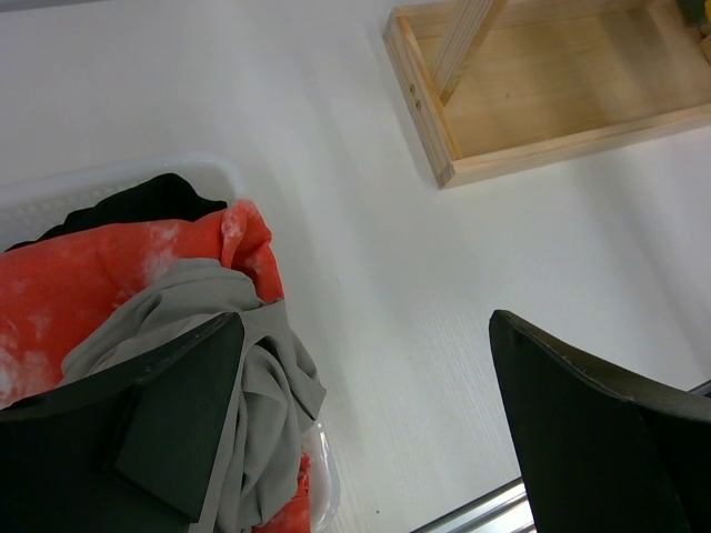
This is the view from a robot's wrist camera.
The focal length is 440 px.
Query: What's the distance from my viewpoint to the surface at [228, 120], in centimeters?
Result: 52.6cm.
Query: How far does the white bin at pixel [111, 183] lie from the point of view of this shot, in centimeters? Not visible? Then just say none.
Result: 38.0cm.
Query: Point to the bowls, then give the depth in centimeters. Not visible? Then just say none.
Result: none
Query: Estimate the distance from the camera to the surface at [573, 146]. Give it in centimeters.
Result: 56.1cm.
